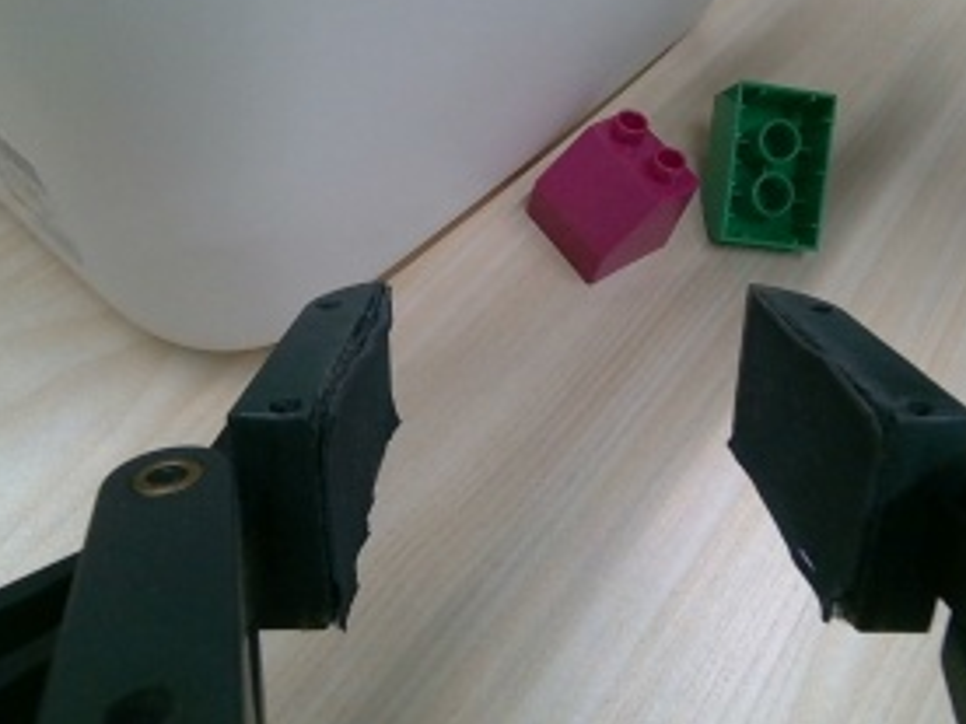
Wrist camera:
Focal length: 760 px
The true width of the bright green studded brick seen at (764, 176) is 3 cm.
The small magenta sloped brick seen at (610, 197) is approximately 4 cm in width.
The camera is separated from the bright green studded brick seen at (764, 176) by 23 cm.
